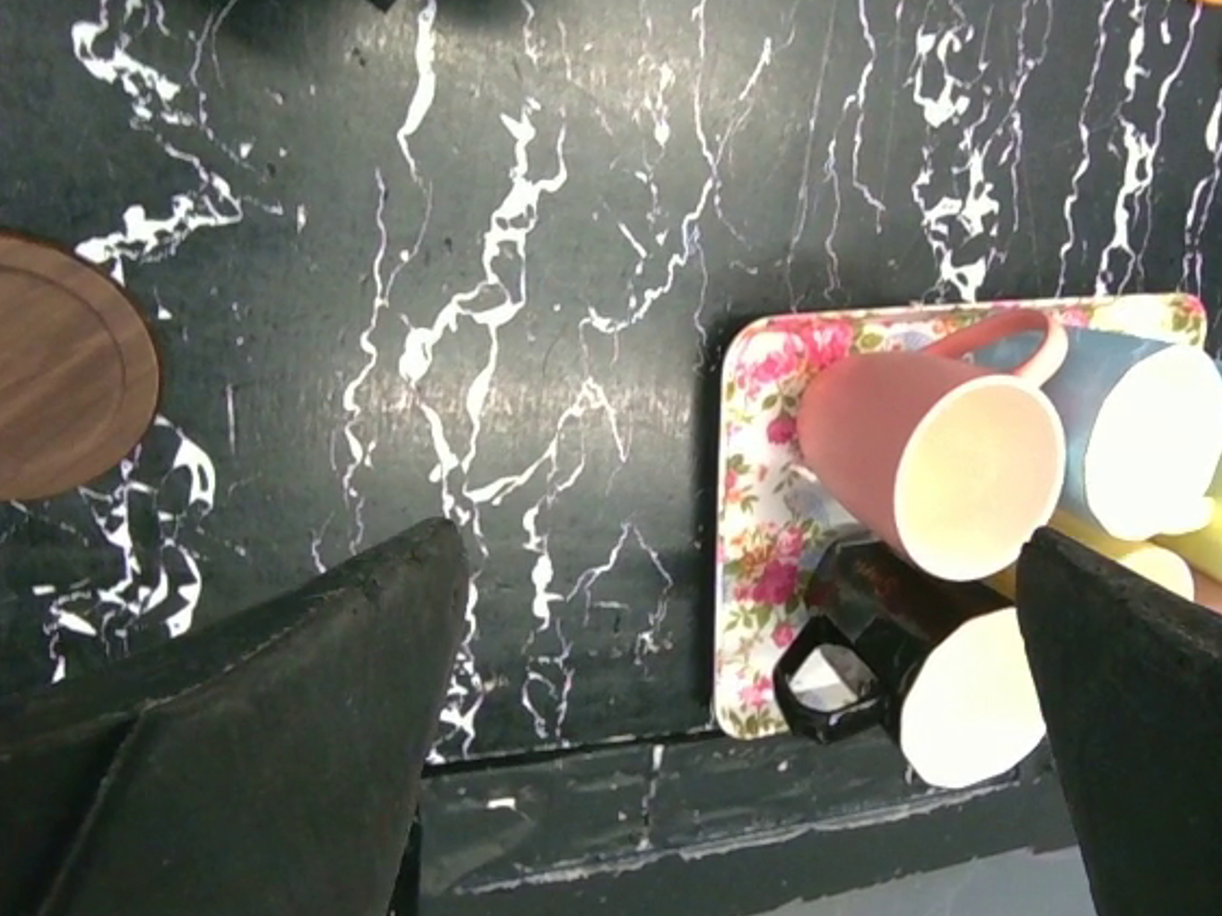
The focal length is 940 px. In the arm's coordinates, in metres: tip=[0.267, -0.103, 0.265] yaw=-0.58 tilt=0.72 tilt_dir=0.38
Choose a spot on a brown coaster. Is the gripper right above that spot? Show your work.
Brown coaster: at (1, 339)
Spot straight below the gripper: (458, 293)
Gap right in the image ≈ -0.146 m
Gap up in the image ≈ -0.003 m
Image right, in the arm's axes = (cos(yaw), sin(yaw)) = (cos(-0.58), sin(-0.58)) = (0.836, -0.548)
Image up, in the arm's axes = (-sin(yaw), cos(yaw)) = (0.548, 0.836)
Move = gap right · image right + gap up · image up = -0.146 · (0.836, -0.548) + (-0.003) · (0.548, 0.836) = (-0.124, 0.077) m
Target = tip + move = (0.267, -0.103) + (-0.124, 0.077) = (0.143, -0.026) m
Length of the move = √((-0.124)² + 0.077²) = 0.146 m
Lined up (within 0.02 m)? 0.146 ≥ 0.02, so no
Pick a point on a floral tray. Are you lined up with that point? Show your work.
Floral tray: at (780, 517)
Spot straight below the gripper: (458, 293)
Gap right in the image ≈ 0.139 m
Gap up in the image ≈ -0.118 m
Image right, in the arm's axes = (cos(yaw), sin(yaw)) = (cos(-0.58), sin(-0.58)) = (0.836, -0.548)
Image up, in the arm's axes = (-sin(yaw), cos(yaw)) = (0.548, 0.836)
Move = gap right · image right + gap up · image up = 0.139 · (0.836, -0.548) + (-0.118) · (0.548, 0.836) = (0.052, -0.175) m
Target = tip + move = (0.267, -0.103) + (0.052, -0.175) = (0.319, -0.278) m
Length of the move = √(0.052² + (-0.175)²) = 0.183 m
Lined up (within 0.02 m)? 0.183 ≥ 0.02, so no
